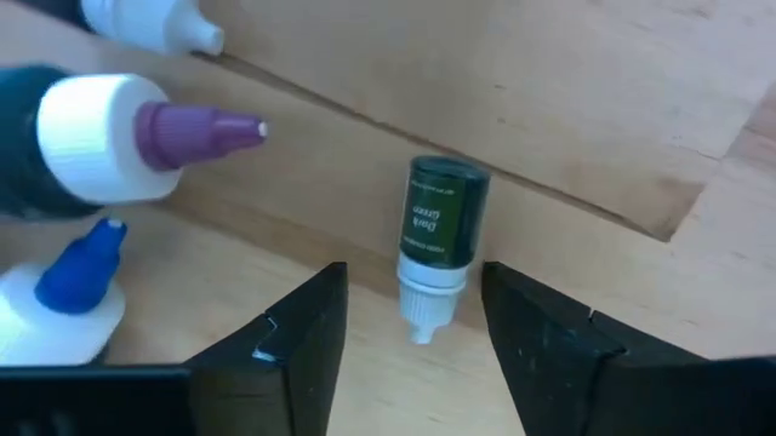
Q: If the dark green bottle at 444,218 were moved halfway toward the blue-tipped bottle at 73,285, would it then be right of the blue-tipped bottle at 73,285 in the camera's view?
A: yes
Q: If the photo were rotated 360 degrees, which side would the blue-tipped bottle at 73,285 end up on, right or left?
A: left
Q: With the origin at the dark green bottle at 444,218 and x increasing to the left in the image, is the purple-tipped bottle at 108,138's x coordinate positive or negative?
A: positive
